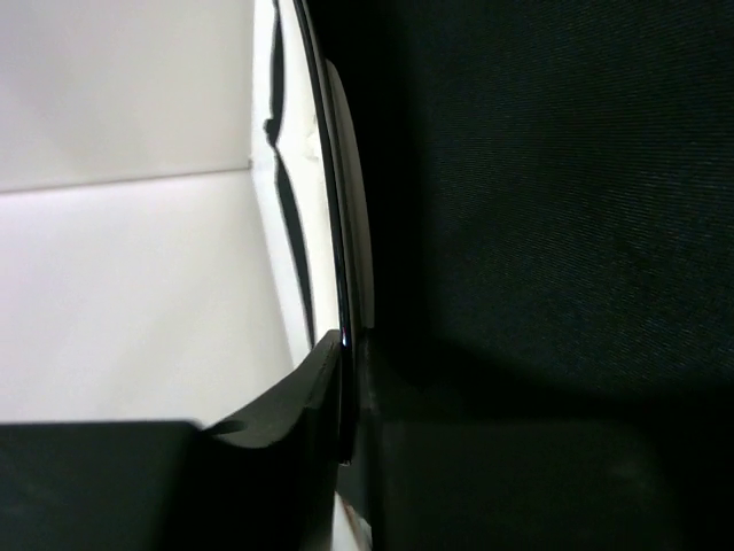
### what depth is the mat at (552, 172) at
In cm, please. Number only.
9.5

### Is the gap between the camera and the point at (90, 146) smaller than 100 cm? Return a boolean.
true

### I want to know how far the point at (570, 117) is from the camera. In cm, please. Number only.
8.7

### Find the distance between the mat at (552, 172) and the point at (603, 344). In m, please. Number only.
0.037

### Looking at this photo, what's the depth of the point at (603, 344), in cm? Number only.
8.8

